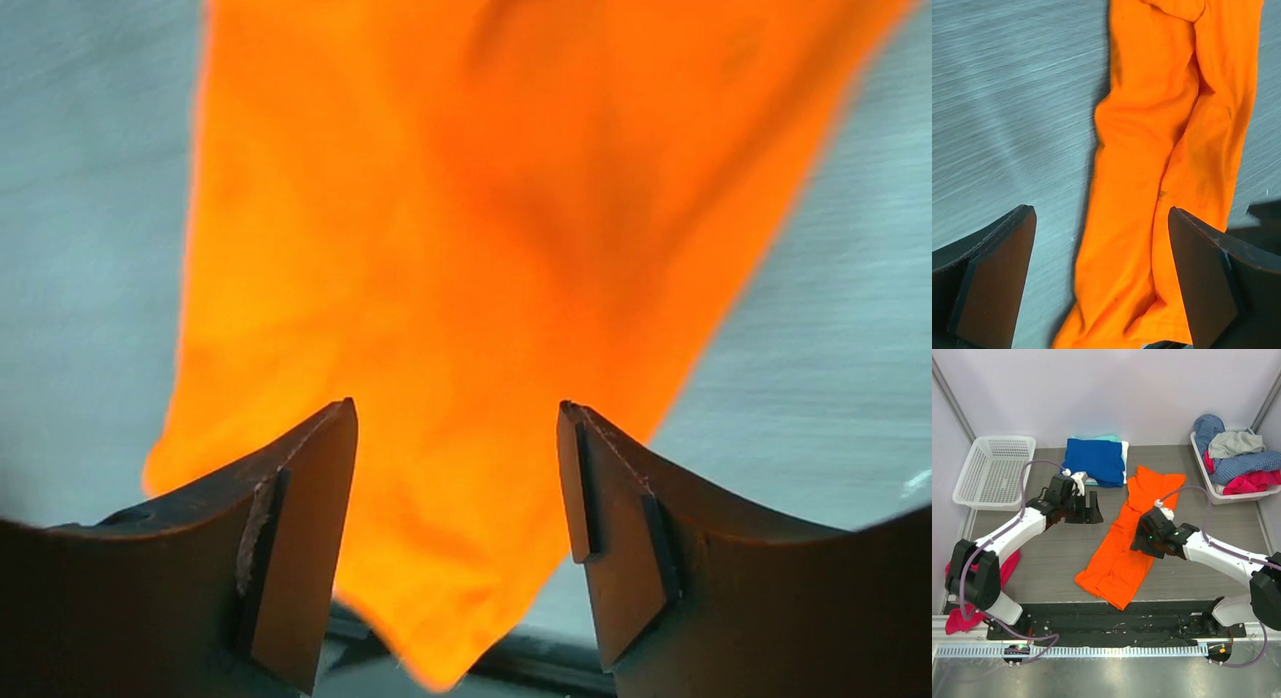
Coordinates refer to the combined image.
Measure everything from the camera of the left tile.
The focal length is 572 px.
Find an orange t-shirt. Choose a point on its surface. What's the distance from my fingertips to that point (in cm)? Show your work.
Where the fingertips would meet: at (457, 417), depth: about 14.9 cm
Orange t-shirt: at (481, 218), depth: about 18.6 cm
Ahead = object depth - fingertip depth = 18.6 - 14.9 = 3.7 cm
Right of the fingertips: about 0.7 cm
Down from the fingertips: about -6.0 cm
Straight-line distance = sqrt(ahead^2 + right^2 + down^2) = sqrt(3.7^2 + 0.7^2 + (-6.0)^2) = 7.1 cm
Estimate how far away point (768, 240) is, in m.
0.165
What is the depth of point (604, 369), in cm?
19.4
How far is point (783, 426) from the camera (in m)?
0.185
